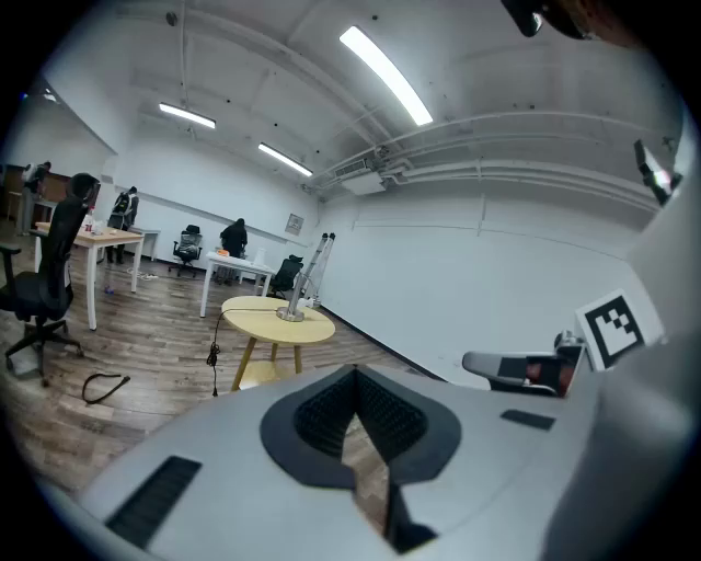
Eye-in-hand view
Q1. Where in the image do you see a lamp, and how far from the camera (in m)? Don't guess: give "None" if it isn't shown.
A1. column 292, row 298, 0.86 m

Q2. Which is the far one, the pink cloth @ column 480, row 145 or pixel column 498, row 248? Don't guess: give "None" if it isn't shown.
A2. None

